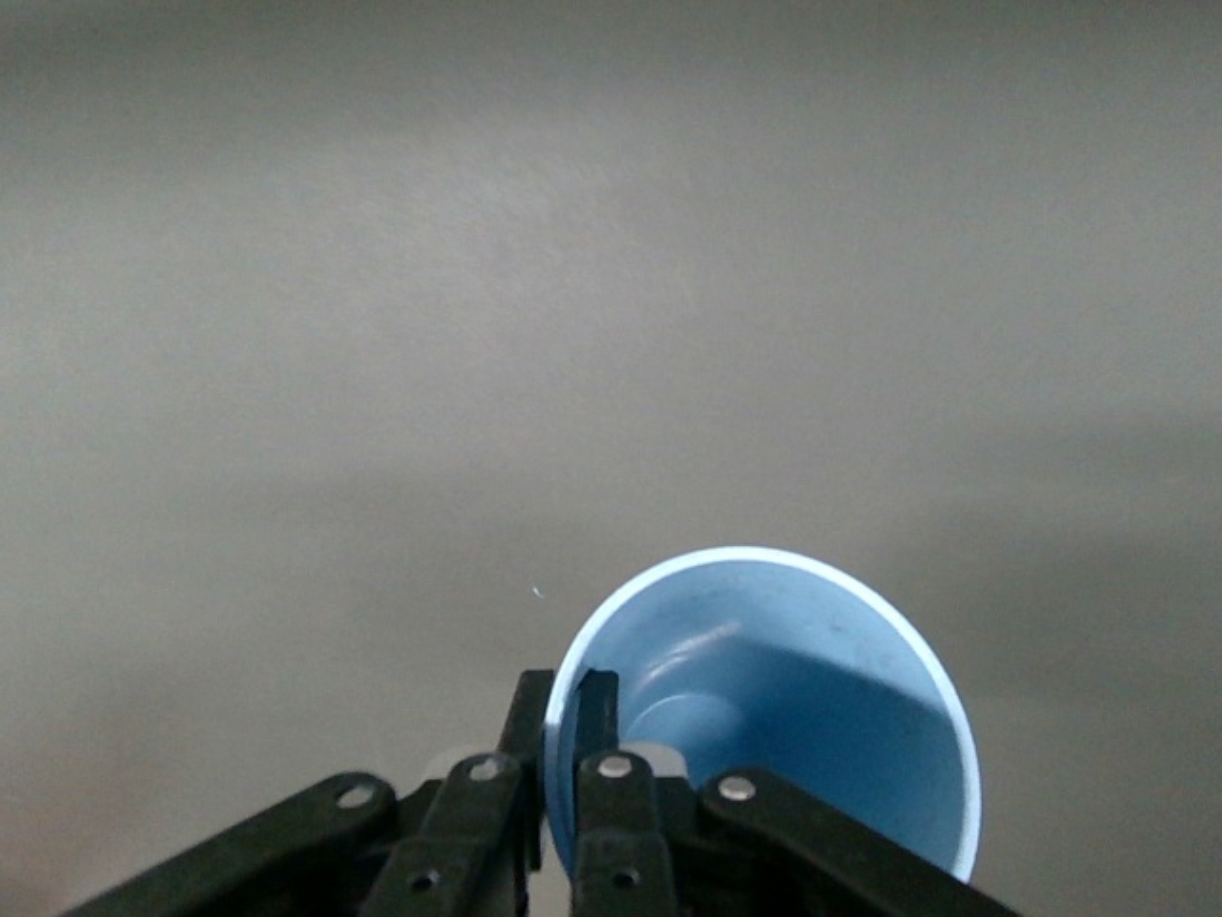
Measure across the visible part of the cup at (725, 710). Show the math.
True size ≈ 8.4 cm
Edge pixels: (547, 706), (967, 717)
Size in pixels = √((967 − 547)² + (717 − 706)²) = 420 px
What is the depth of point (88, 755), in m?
0.598
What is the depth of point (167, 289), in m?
0.477
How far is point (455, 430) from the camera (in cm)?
44.5
